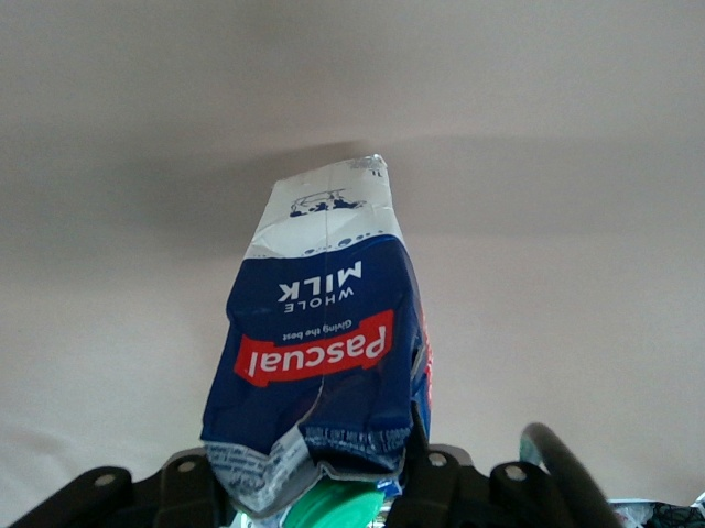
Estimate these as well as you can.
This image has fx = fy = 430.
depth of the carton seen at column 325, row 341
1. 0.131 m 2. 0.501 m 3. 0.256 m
1
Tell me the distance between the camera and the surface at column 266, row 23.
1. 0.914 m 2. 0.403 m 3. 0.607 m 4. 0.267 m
4
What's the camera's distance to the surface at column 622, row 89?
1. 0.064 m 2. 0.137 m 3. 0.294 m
3
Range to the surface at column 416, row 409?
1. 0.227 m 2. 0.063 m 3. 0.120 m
3
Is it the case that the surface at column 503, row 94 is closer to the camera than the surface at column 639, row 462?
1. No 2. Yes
2
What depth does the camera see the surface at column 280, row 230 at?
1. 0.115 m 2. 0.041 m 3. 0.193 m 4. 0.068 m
3
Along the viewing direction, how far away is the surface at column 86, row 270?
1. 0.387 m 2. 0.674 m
1
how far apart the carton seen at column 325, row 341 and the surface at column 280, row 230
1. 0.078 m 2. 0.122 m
1
